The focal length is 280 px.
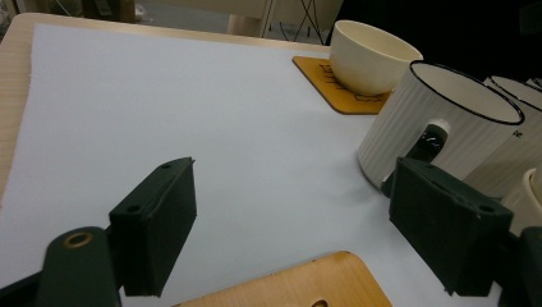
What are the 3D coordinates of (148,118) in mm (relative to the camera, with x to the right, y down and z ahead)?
(-103, -30, 235)

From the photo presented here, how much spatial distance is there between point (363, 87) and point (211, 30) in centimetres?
208.1

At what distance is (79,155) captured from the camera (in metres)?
0.190

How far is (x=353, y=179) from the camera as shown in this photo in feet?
0.813

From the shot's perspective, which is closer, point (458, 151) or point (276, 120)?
point (458, 151)

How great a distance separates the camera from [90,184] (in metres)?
0.176

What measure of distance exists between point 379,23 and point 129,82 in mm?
1330

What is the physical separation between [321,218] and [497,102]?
0.172m

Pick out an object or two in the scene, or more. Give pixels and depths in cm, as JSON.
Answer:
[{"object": "ribbed white mug", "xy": [441, 128], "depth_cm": 17.8}]

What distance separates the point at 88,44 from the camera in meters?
0.294

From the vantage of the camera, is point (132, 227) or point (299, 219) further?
point (299, 219)

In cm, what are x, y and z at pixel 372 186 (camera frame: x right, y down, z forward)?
(9.2, 2.9, 24.8)

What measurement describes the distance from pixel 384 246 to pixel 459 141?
0.090 meters

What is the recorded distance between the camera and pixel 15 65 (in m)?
0.267

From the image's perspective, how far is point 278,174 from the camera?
22.7cm

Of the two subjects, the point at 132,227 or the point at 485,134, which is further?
the point at 485,134

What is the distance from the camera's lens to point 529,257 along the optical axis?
56 millimetres

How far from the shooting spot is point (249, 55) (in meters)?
0.384
